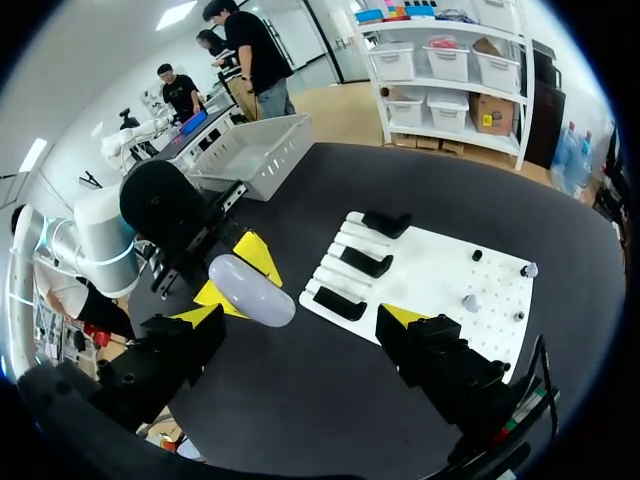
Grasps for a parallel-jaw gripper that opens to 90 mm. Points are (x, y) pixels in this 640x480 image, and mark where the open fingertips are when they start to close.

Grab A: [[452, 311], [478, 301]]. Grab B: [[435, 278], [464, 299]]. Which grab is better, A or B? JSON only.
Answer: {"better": "A", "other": "finger_hits_object"}

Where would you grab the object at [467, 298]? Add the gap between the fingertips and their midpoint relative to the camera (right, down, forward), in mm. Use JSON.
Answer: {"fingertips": [[453, 310], [477, 302]], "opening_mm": 32, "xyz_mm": [172, 80, 172]}

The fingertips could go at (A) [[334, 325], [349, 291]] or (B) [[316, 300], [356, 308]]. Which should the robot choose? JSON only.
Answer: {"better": "A", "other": "finger_hits_object"}

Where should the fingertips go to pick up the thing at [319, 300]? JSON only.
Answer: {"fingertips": [[333, 323], [349, 291]]}

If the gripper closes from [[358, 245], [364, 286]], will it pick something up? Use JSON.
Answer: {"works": true}

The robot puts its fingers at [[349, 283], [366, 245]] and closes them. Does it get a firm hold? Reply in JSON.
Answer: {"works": true}

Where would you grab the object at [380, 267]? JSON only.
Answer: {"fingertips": [[360, 282], [374, 252]]}

